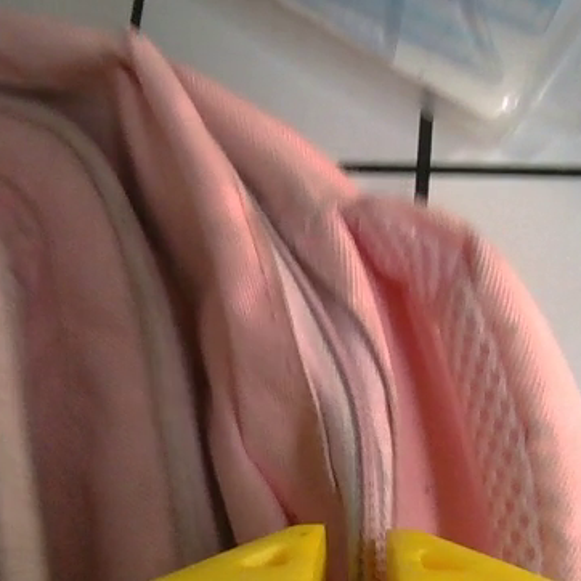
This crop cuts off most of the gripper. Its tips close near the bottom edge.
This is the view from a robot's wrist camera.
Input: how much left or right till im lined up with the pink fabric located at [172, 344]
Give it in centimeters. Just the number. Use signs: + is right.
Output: -3.6
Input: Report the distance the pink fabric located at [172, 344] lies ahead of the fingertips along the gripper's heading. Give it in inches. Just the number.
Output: 1.7
